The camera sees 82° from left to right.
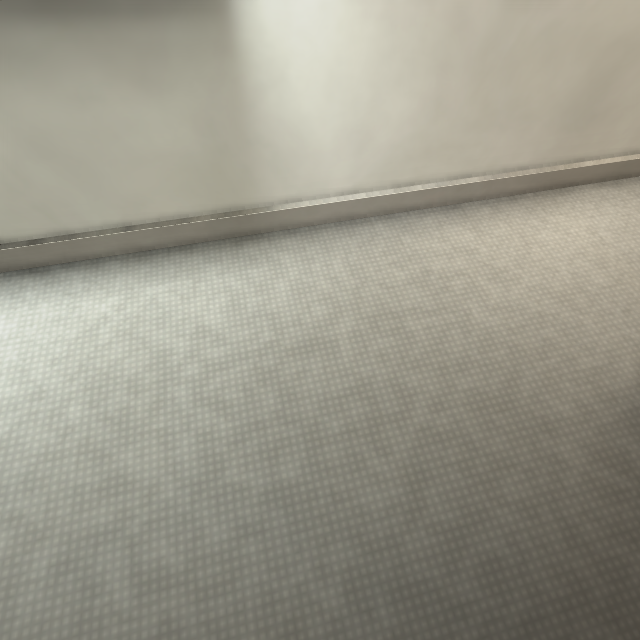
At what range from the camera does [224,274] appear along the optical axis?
0.998m

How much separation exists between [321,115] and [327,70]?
0.093 meters

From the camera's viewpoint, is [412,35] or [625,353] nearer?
[412,35]

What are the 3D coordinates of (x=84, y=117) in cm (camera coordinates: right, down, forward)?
(-47.0, -40.4, 73.5)

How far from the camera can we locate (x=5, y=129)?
72.1cm

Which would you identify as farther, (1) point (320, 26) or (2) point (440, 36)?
(2) point (440, 36)

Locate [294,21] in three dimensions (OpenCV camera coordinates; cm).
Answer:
(-4.7, -55.2, 68.1)

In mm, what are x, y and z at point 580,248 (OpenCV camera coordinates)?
(763, -209, 1078)

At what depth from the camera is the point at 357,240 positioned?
1.074m

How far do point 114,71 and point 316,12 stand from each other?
38.9 cm

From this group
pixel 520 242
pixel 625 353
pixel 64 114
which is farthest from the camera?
pixel 520 242

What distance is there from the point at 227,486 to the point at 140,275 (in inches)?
23.66

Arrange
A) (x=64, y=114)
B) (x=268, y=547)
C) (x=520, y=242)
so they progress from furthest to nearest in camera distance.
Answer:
1. (x=520, y=242)
2. (x=64, y=114)
3. (x=268, y=547)

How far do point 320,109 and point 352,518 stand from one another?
86.4 cm

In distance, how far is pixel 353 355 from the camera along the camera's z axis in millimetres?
880

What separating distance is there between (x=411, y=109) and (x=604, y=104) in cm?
57.0

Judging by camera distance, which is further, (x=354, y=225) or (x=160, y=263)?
(x=354, y=225)

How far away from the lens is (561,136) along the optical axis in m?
1.057

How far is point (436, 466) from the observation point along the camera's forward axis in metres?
0.752

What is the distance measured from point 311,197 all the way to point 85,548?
93.3cm

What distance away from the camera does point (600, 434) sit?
2.605 feet

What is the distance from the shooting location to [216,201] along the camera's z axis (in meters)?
0.974

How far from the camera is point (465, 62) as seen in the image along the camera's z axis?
32.15 inches
